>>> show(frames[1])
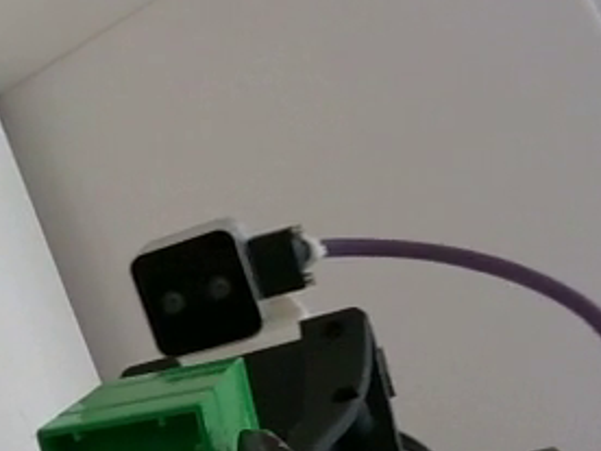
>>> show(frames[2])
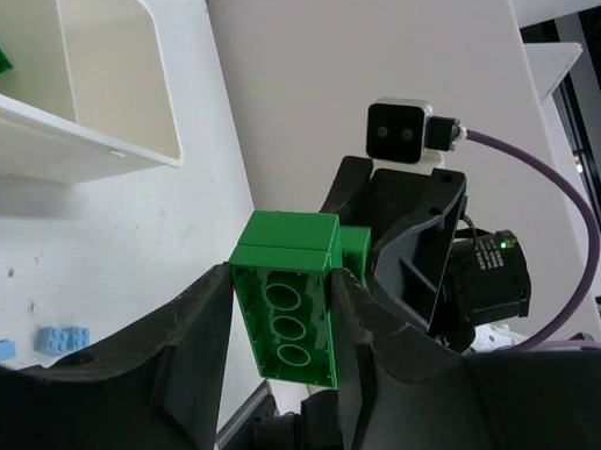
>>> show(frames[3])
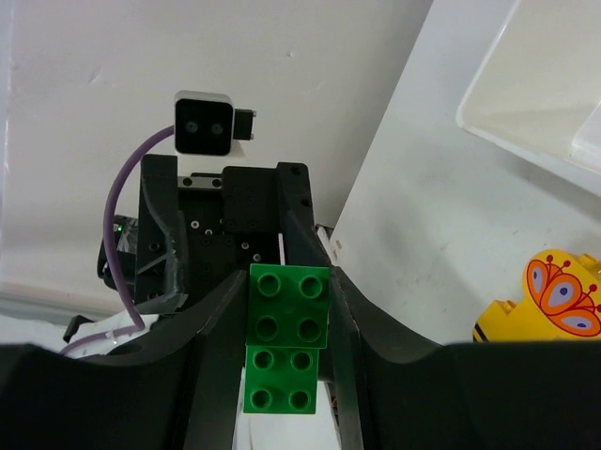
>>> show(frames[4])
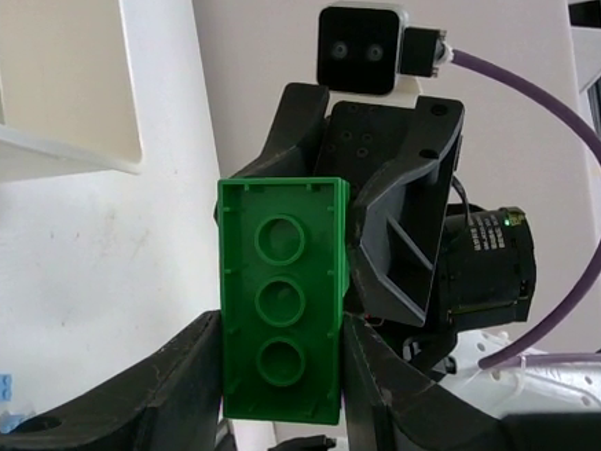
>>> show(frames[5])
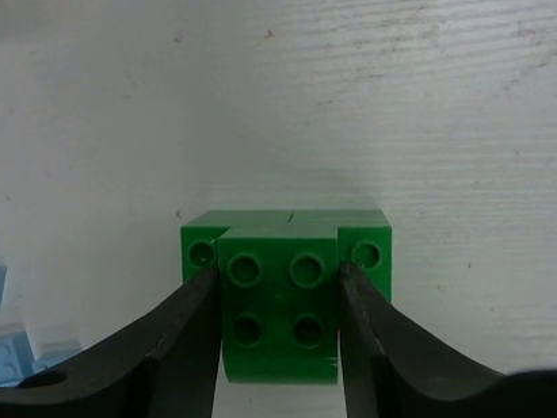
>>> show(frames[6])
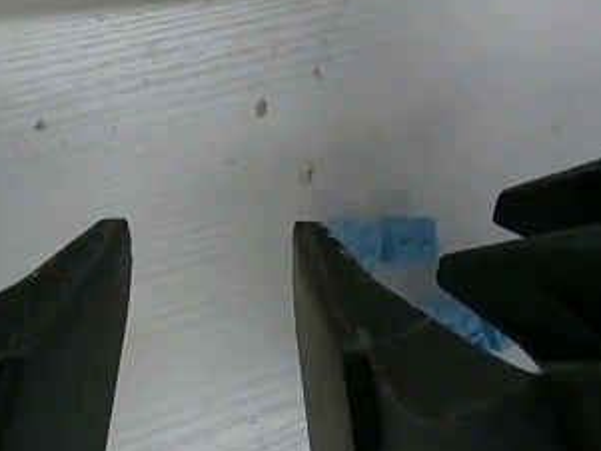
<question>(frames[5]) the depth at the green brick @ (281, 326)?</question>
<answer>About 14 cm.</answer>
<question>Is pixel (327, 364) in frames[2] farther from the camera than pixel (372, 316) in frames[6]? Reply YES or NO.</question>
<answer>YES.</answer>
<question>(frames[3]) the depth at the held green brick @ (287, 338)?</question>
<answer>About 14 cm.</answer>
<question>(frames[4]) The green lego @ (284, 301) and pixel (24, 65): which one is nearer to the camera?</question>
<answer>The green lego @ (284, 301).</answer>
